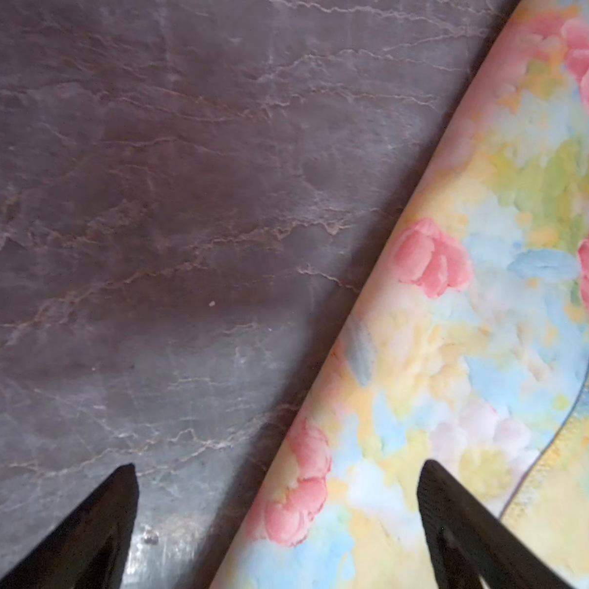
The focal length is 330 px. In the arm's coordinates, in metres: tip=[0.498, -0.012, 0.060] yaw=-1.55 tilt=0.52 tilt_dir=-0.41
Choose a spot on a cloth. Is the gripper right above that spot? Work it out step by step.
Cloth: at (549, 306)
Where the gripper would land: (252, 420)
Offset right in the image ≈ 0.130 m
Offset up in the image ≈ 0.044 m
Image right, in the arm's axes = (cos(yaw), sin(yaw)) = (cos(-1.55), sin(-1.55)) = (0.021, -1.000)
Image up, in the arm's axes = (-sin(yaw), cos(yaw)) = (1.000, 0.021)
Move = offset right × image right + offset up × image up = 0.130 × (0.021, -1.000) + 0.044 × (1.000, 0.021) = (0.047, -0.129) m
Target = tip + move = (0.498, -0.012) + (0.047, -0.129) = (0.545, -0.141) m
Distance to move = √(0.047² + (-0.129)²) = 0.137 m
Lined up (within 0.02 m)? 0.137 ≥ 0.02, so no
